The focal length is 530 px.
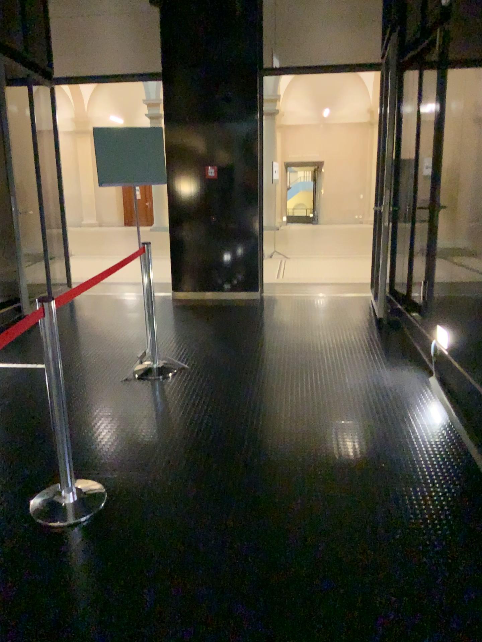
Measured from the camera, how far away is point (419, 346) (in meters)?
4.03

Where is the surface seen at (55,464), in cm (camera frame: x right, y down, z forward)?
(-91, 74, 263)

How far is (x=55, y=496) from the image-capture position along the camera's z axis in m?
2.51

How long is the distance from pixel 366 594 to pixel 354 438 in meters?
1.20

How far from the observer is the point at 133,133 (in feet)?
12.6

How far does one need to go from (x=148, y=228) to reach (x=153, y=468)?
1.90m

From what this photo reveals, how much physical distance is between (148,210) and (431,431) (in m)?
2.46

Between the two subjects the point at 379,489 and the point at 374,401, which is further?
the point at 374,401

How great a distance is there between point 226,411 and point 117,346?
1.23 meters

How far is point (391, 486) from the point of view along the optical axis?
8.50 feet

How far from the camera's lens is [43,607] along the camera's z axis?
76.1 inches

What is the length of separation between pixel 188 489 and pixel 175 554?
0.47 metres

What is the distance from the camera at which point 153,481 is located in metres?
2.69

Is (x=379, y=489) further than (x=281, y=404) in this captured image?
No

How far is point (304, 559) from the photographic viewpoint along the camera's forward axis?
2139mm

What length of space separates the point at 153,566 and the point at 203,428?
113 centimetres

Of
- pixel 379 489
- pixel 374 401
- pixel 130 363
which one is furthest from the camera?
pixel 130 363

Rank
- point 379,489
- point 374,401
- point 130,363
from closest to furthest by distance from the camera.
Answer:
point 379,489, point 374,401, point 130,363

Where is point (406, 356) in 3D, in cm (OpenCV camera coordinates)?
(130, 33, 414)

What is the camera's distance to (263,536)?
2.28 metres

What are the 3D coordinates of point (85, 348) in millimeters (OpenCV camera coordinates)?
(-1197, 268, 4121)

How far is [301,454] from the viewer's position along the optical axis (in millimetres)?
2938
